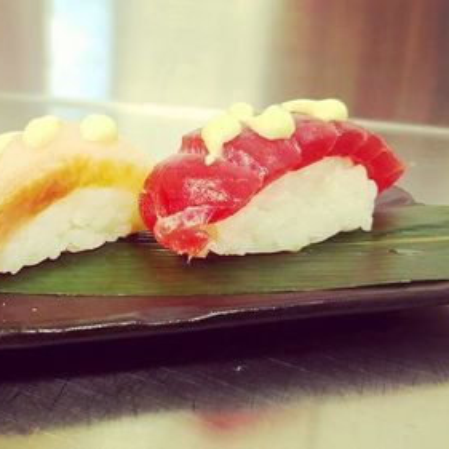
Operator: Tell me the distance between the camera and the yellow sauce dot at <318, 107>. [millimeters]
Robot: 271 mm.
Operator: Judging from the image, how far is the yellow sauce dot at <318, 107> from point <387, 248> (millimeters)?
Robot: 35 mm.
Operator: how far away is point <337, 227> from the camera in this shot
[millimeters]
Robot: 270 mm.
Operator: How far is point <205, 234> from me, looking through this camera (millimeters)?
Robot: 256 mm.
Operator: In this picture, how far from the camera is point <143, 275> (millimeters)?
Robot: 255 mm.
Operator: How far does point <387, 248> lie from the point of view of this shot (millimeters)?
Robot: 265 mm.
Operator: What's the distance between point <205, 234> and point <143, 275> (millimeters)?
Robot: 16 mm.
